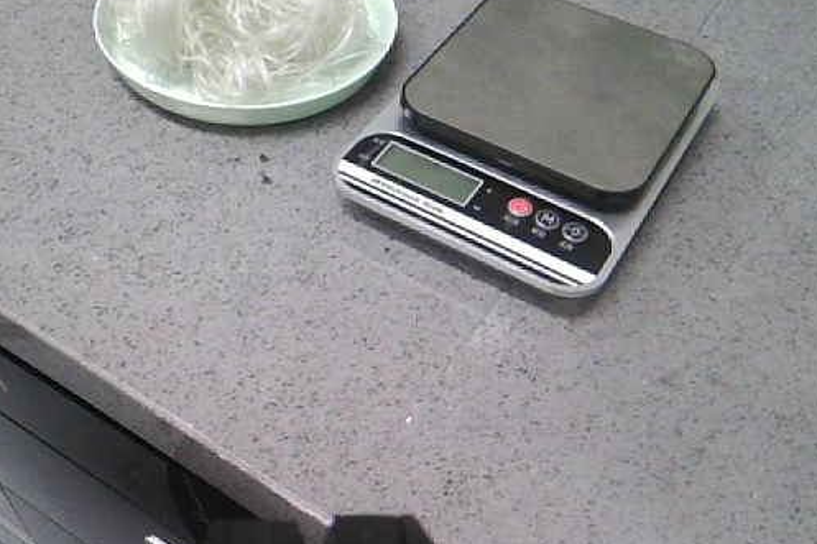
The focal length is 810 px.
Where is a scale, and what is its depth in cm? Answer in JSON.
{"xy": [528, 148], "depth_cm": 40.8}
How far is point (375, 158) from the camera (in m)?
0.422
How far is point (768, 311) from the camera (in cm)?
39.7
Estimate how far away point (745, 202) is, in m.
0.440
